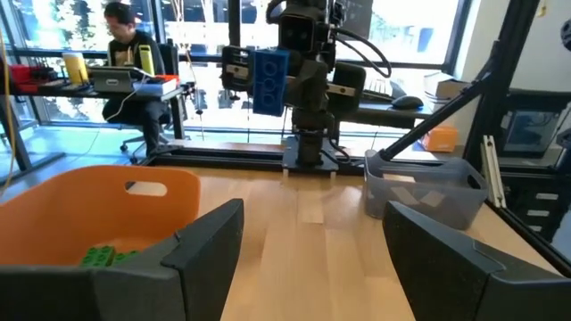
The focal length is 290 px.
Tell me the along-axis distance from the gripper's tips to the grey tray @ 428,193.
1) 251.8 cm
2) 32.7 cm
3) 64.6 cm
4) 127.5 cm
2
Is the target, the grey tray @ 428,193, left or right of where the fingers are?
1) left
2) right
2
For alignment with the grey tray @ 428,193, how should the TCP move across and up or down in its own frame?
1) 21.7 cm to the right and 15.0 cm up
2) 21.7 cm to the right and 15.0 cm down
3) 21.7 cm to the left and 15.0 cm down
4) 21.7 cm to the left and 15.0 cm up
2
